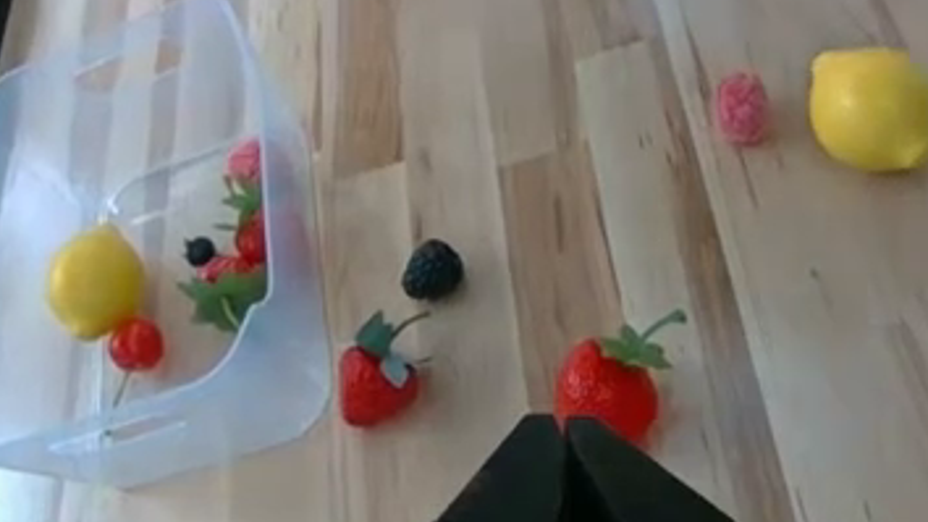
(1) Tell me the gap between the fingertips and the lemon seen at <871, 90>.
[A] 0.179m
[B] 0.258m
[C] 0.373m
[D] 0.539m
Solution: [B]
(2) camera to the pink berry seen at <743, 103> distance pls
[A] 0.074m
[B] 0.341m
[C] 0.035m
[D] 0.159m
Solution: [B]
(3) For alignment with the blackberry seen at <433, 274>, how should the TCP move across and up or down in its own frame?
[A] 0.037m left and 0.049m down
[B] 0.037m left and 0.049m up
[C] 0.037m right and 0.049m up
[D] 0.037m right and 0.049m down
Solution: [A]
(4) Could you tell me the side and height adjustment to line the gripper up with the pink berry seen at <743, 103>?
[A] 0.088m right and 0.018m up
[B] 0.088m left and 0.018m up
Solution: [A]
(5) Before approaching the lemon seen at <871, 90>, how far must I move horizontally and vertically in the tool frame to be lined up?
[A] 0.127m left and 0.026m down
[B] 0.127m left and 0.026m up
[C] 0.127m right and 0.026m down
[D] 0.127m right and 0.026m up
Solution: [D]
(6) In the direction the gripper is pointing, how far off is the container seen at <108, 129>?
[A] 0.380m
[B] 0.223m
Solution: [A]
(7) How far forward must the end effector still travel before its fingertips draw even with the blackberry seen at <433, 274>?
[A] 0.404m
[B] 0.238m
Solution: [B]
